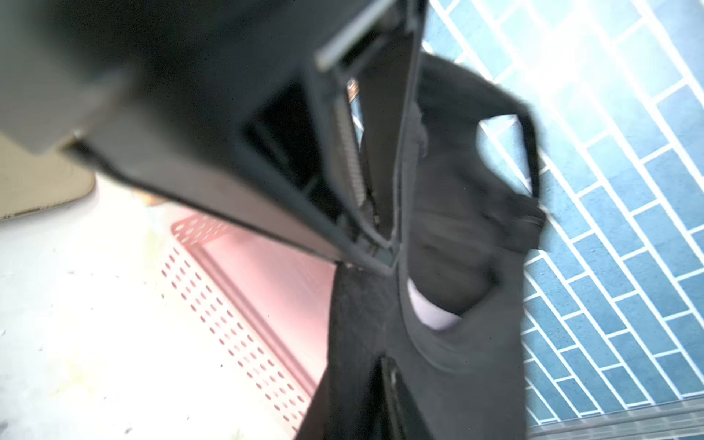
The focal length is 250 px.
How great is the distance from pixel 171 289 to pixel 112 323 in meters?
0.054

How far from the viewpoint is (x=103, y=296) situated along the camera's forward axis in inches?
9.22

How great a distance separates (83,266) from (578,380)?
792 millimetres

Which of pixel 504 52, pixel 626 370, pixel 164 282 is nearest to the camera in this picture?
pixel 164 282

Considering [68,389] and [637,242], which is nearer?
[68,389]

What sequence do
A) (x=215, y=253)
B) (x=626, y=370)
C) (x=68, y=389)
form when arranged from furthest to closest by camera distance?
1. (x=626, y=370)
2. (x=215, y=253)
3. (x=68, y=389)

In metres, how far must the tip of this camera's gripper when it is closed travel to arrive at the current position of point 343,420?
0.028

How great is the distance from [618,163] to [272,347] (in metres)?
0.563

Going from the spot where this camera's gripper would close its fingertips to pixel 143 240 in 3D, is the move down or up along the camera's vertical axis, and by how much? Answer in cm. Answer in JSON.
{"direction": "up", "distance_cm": 3.7}

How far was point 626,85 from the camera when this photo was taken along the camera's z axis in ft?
1.126

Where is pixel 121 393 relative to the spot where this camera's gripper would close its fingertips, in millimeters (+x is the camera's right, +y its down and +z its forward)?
(-201, 81, 116)

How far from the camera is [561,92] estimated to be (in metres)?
0.370

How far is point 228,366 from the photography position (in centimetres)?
27.7

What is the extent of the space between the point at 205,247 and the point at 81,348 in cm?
14.2

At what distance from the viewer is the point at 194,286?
283 mm

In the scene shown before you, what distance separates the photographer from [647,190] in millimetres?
371

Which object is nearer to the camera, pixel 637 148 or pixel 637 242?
pixel 637 148

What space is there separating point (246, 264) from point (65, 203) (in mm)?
187

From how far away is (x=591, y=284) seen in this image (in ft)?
1.434

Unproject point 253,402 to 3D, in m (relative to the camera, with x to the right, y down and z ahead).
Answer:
(-0.114, 0.182, 0.275)

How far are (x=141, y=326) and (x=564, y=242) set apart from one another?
611 mm

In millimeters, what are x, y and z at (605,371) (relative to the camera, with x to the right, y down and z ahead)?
(477, 255, 468)

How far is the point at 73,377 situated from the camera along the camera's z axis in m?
0.198

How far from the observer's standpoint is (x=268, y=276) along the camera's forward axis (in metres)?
0.377

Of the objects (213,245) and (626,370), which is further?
(626,370)

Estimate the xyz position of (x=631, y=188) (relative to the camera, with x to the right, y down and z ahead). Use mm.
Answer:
(422, -57, 377)

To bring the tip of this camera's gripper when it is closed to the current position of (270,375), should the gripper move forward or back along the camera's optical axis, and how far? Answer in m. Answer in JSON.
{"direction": "forward", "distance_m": 0.179}
